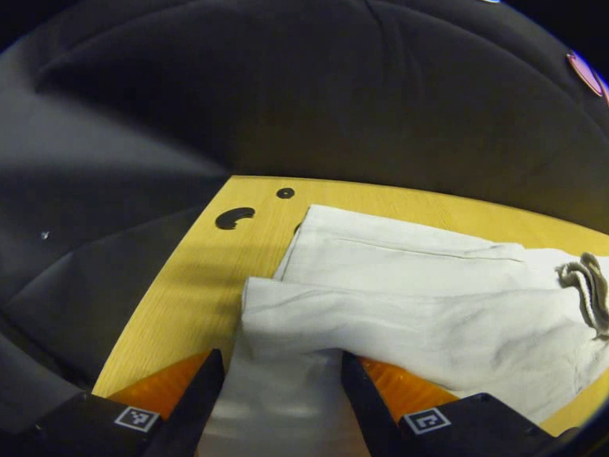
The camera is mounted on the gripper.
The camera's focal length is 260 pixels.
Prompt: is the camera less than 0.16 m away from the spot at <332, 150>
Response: nope

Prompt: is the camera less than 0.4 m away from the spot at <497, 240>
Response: yep

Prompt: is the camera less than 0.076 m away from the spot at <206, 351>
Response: nope

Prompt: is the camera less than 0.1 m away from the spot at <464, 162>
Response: nope

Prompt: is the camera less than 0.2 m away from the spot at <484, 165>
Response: nope

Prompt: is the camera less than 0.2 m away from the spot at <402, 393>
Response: yep

